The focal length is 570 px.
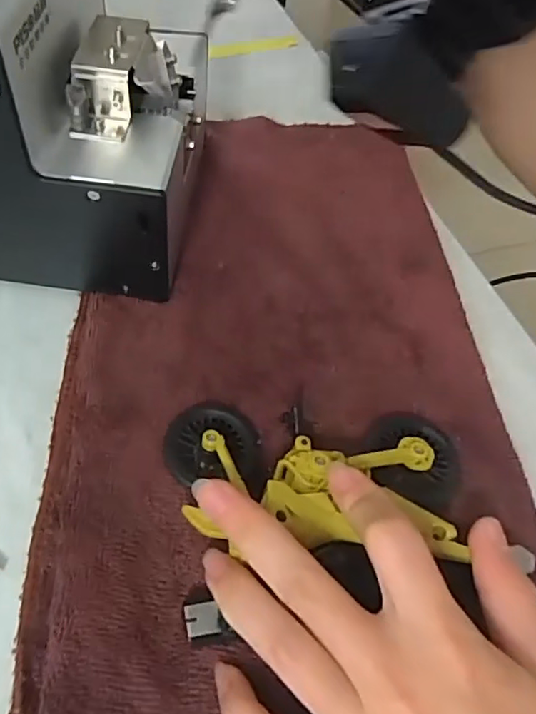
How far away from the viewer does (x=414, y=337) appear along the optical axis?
11.39 inches

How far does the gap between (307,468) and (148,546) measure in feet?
0.229

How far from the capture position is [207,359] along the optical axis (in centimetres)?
26.8

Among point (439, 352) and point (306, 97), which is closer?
point (439, 352)

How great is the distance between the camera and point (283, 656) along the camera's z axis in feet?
0.620

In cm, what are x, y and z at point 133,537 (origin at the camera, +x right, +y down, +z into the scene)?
(-5.4, 6.8, 22.1)

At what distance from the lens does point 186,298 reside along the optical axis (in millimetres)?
284

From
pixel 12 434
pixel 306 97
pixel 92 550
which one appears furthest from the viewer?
pixel 306 97

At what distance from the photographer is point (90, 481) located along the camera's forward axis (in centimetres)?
22.6

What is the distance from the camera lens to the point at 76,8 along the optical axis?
0.797ft

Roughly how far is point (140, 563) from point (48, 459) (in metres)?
0.060

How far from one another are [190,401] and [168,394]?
0.40 inches

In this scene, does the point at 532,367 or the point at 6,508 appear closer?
the point at 6,508

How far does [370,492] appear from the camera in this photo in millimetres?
224

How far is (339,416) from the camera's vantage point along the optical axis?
268mm

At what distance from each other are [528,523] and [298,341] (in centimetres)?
11.8

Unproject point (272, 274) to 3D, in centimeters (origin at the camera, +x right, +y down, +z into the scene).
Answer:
(-0.1, -4.4, 29.9)

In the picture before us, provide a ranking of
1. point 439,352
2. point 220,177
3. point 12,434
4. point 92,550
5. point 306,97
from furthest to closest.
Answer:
point 306,97 > point 220,177 > point 439,352 > point 12,434 > point 92,550

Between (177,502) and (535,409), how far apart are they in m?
0.174

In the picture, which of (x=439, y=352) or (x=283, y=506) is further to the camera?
(x=439, y=352)

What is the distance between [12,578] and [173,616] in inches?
2.54

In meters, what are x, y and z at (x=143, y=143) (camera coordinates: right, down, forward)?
(-0.056, -0.093, 0.235)

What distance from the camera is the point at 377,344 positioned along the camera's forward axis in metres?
0.285
